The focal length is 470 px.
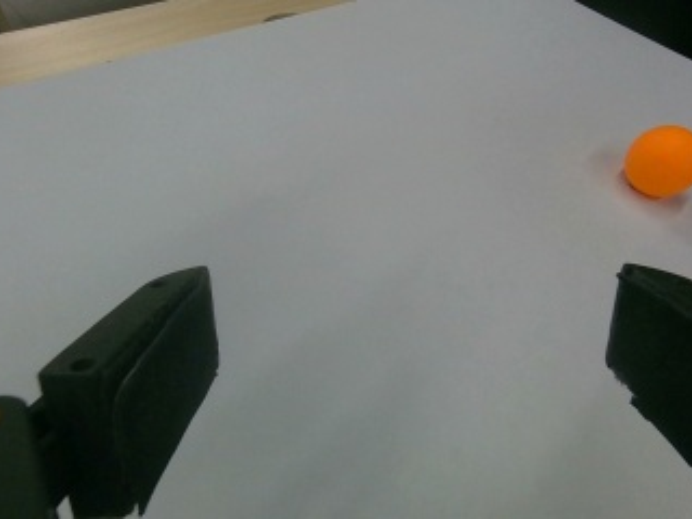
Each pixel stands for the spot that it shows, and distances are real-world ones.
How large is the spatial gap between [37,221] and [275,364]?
129 millimetres

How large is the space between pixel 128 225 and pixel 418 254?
135mm

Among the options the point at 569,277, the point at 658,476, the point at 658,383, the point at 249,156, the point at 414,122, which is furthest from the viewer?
the point at 414,122

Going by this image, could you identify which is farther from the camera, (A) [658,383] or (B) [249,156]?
(B) [249,156]

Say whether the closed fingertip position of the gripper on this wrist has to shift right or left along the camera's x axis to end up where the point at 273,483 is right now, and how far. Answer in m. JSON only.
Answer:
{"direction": "left", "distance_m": 0.039}

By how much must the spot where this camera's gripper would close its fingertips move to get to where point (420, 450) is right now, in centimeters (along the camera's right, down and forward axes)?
(1.3, 6.2, 5.6)

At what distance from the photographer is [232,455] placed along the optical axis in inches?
6.39

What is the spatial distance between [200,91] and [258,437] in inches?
8.28

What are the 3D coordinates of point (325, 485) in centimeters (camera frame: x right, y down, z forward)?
(-0.7, 7.7, 15.9)

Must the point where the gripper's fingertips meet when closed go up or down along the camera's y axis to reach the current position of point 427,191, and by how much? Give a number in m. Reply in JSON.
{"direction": "up", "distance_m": 0.044}

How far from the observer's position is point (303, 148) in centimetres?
26.4

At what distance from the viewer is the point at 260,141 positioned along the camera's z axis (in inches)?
10.38

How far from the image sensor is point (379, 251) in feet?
0.735

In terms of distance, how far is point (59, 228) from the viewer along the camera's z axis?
8.44 inches

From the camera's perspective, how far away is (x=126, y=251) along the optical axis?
210 mm

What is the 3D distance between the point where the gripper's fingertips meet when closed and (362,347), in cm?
8.5

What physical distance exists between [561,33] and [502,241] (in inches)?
10.18

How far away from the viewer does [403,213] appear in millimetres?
241

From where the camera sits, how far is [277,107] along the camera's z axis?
285mm

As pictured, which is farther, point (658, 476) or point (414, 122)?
point (414, 122)

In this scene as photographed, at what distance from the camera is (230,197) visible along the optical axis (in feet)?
0.774

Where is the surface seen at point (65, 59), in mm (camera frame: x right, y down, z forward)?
(-193, -138, 330)

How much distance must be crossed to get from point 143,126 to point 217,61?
77mm

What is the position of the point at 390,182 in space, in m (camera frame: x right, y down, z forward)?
(0.024, -0.042, 0.254)

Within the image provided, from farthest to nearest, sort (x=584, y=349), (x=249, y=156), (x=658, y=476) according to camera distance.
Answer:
(x=249, y=156)
(x=584, y=349)
(x=658, y=476)

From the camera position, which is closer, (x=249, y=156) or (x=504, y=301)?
(x=504, y=301)

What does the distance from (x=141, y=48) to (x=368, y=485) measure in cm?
33.8
